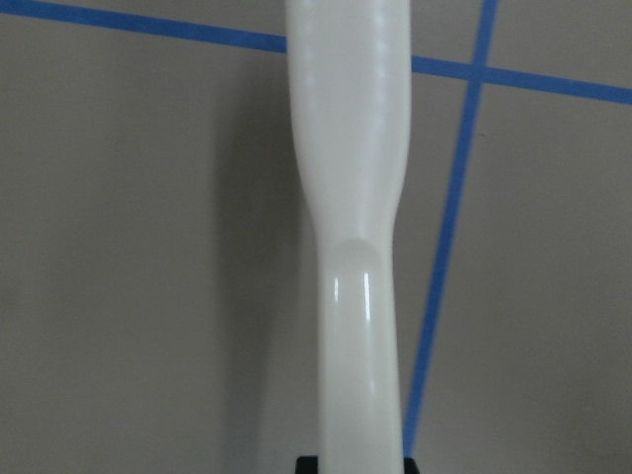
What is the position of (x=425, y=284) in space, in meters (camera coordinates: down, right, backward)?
(0.034, 0.074, -0.314)

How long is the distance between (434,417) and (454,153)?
0.611 ft

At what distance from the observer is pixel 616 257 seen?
0.318 metres

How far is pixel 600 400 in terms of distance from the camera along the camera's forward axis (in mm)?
332

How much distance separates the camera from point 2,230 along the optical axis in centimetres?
29.8

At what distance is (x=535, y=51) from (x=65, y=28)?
302 millimetres

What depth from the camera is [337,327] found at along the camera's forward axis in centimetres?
12.7

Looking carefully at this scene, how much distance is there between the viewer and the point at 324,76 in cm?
14.2

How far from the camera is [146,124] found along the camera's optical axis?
29.5 cm

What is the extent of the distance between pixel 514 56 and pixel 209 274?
24.7 cm

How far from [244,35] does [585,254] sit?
0.273 meters

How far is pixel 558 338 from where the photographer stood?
1.064 feet

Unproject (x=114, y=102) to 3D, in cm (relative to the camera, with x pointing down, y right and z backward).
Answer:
(-8.5, -13.0, -29.2)

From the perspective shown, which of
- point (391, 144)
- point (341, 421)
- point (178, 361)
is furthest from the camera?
point (178, 361)

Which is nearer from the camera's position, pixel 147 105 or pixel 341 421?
pixel 341 421

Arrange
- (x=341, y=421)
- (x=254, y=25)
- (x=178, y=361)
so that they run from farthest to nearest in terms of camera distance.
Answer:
(x=178, y=361), (x=254, y=25), (x=341, y=421)

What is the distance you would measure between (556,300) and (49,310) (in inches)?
13.70

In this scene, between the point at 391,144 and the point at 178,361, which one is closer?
the point at 391,144

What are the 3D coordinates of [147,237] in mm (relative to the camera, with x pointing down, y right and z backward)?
(1, -113, -303)

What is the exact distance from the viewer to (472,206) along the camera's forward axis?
1.014 ft

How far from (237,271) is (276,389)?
0.088 metres

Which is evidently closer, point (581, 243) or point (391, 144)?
point (391, 144)

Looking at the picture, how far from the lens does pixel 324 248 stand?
0.140m
